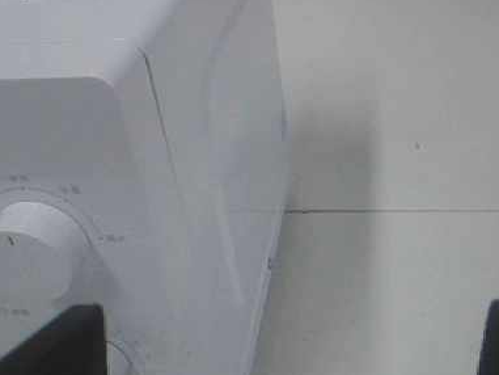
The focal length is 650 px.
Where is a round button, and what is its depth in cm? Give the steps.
Position in the image: (34, 247)
Edges: (9, 294), (54, 207)
Span in pixels = sqrt((54 - 9)^2 + (294 - 207)^2) = 98 px
True span ≈ 4.0 cm
Distance = focal length * true span / span in pixels = 650 * 4.0 / 98 = 26.5 cm
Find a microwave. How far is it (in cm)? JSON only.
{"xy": [80, 125], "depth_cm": 23.0}
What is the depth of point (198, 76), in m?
0.311
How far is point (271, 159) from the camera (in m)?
0.496
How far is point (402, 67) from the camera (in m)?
0.773
